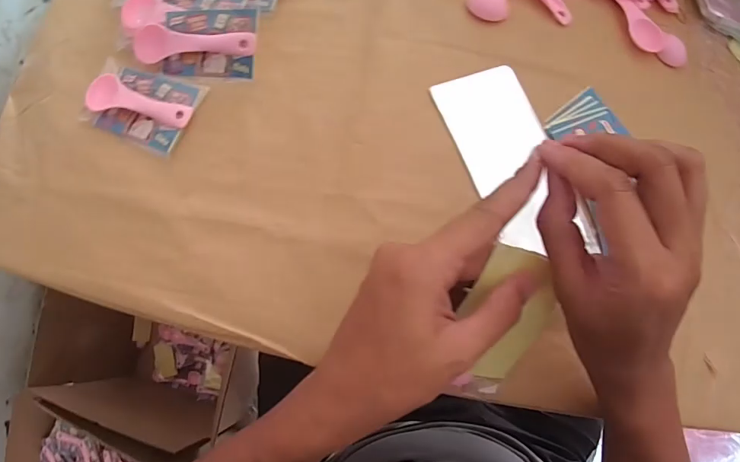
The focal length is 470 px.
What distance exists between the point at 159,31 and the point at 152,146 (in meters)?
0.105

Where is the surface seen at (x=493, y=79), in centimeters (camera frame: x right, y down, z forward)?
(9.9, -12.3, 35.3)

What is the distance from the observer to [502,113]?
0.348m

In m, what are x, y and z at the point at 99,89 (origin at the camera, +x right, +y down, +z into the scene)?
(-0.237, -0.133, 0.354)

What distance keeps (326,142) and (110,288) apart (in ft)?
0.682

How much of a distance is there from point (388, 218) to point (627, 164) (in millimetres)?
181

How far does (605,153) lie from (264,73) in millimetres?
272

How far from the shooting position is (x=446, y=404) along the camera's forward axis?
0.475m

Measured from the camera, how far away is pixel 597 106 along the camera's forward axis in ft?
1.151

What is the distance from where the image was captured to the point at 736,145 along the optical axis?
1.098 ft

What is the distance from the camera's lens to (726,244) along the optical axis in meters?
0.316

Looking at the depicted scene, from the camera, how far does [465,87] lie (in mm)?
353

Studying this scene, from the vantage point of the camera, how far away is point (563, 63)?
359mm

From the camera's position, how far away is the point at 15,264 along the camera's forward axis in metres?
0.344

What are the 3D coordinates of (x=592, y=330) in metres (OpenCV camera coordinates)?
(0.115, 0.049, 0.218)

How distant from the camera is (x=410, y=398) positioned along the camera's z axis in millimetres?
223

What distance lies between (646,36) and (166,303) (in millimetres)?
474
